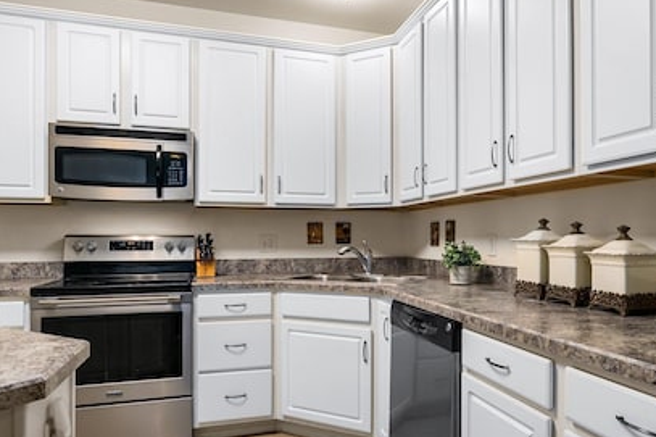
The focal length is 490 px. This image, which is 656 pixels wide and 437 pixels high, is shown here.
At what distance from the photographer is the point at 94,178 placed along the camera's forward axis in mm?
2863

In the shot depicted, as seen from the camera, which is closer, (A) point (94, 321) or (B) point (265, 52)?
(A) point (94, 321)

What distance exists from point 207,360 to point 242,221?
98 cm

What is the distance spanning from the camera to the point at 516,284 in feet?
6.50

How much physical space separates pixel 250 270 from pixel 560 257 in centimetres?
212

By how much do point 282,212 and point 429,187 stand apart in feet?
3.93

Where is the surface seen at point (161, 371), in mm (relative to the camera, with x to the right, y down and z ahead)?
(-877, 820, 2680)

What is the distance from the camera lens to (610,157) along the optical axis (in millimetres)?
1389

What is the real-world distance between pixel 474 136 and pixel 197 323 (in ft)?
5.76

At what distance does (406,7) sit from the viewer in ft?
10.6

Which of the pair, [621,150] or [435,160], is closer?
[621,150]

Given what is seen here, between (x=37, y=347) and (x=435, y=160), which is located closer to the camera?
(x=37, y=347)

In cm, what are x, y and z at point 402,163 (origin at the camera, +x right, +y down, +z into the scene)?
(45, -33, 289)

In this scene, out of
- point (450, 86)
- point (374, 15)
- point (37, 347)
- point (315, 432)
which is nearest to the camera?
point (37, 347)

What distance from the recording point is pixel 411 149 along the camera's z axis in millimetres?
2764

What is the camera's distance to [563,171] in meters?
1.59

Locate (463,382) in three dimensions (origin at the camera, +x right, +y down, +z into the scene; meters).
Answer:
(0.47, 0.56, 1.62)

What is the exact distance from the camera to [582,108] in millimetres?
1498

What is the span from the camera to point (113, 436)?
2598 millimetres

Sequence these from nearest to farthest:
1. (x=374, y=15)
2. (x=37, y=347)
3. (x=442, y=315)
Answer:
(x=37, y=347)
(x=442, y=315)
(x=374, y=15)

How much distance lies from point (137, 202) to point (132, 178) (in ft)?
0.91

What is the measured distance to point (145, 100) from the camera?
295 centimetres

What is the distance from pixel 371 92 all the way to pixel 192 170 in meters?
1.19
